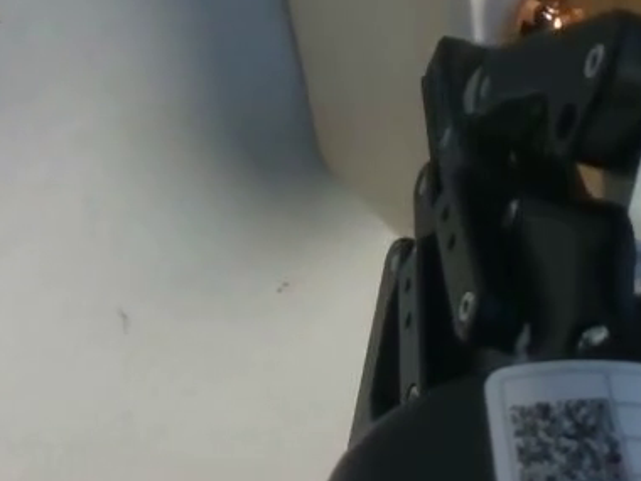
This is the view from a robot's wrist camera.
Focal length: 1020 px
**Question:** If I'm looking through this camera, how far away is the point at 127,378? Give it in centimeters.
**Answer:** 44.9 cm.

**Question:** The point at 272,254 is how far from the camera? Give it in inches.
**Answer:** 18.1 in.

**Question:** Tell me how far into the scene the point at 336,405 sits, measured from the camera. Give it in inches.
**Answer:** 21.4 in.

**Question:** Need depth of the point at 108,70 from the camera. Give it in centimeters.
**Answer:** 36.7 cm.

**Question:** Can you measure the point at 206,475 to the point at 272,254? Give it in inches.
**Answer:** 5.0 in.

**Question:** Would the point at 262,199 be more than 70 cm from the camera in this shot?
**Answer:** Nope.

